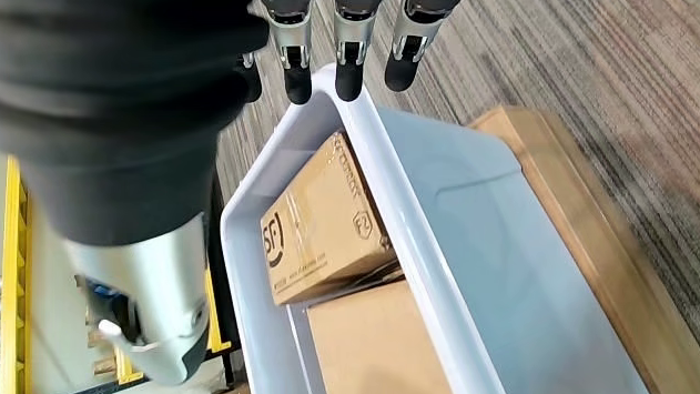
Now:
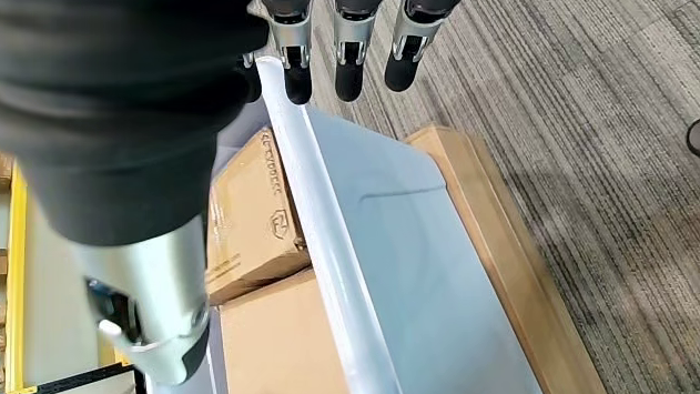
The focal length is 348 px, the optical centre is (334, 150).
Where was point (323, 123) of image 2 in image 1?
[392, 121]
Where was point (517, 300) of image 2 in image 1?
[611, 284]
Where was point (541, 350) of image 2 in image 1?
[641, 335]
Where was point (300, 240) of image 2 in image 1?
[385, 239]
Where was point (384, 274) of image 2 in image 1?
[470, 269]
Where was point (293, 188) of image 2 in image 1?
[372, 189]
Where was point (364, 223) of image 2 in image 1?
[444, 218]
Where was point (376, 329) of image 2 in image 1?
[470, 325]
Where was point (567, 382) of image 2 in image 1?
[671, 367]
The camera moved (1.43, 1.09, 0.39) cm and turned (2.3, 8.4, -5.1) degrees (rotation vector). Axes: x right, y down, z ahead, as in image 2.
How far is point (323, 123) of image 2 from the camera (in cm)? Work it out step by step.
In image 1: (392, 121)
Lens distortion: small
With the camera's turn undone = (392, 121) rotated by (-2.3, -8.4, 5.1) degrees = (342, 138)
Shift in x = 342 - 323 = 19 px
Pixels from centre = 342 - 334 = 8 px
Depth = (focal length × move right - pixels from centre × move ahead) / shift = (348 × 1.43 - 8 × 0.39) / 19 = (497.64 - 3.12) / 19 = 494.52 / 19 = 26.0 cm
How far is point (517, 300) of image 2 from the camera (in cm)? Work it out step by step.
In image 1: (611, 284)
Lens distortion: small
With the camera's turn undone = (611, 284) rotated by (-2.3, -8.4, 5.1) degrees = (528, 307)
Shift in x = 528 - 517 = 11 px
Pixels from centre = 528 - 334 = 194 px
Depth = (focal length × move right - pixels from centre × move ahead) / shift = (348 × 1.43 - 194 × 0.39) / 11 = (497.64 - 75.66) / 11 = 421.98 / 11 = 38.4 cm
